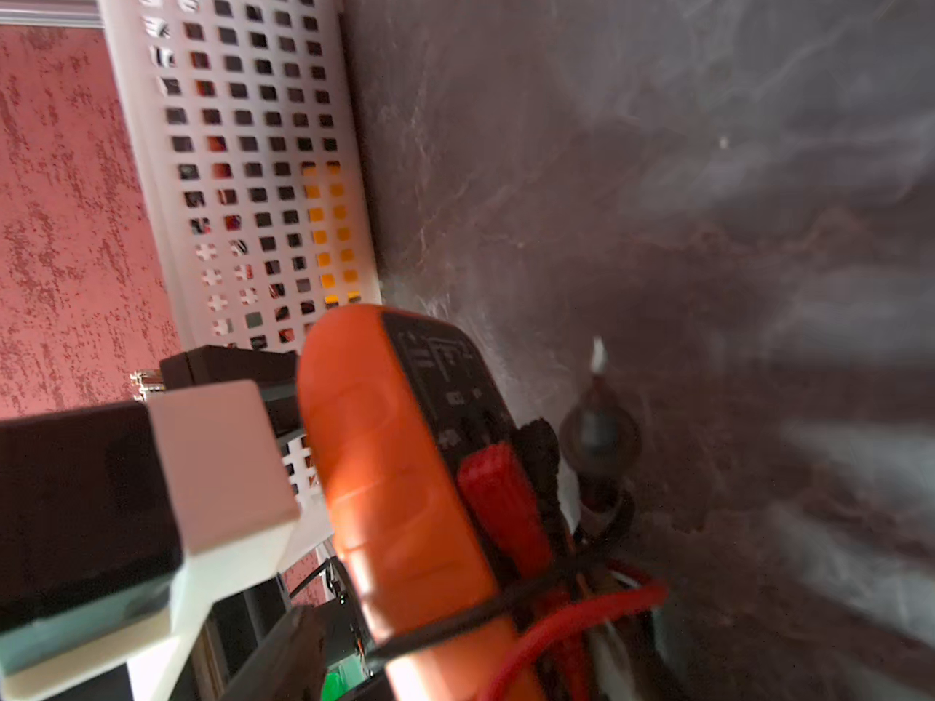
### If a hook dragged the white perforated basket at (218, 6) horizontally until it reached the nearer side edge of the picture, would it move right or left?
left

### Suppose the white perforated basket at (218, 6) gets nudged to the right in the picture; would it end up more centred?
yes

